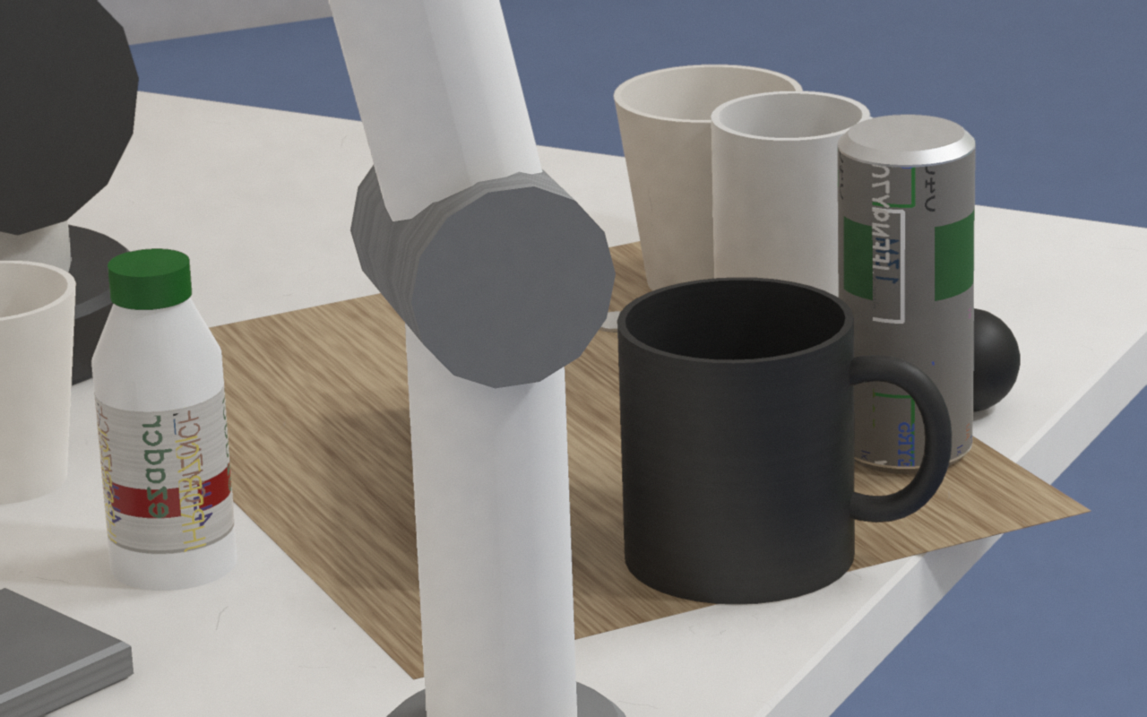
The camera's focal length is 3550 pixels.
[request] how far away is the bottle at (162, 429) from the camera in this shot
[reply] Somewhere near 4.3 ft.
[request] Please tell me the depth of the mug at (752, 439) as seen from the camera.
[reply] Approximately 4.2 ft.
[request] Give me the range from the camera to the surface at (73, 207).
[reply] Approximately 4.9 ft.
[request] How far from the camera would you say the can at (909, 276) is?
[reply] About 4.5 ft.
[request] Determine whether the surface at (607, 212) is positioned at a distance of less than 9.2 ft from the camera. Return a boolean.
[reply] True
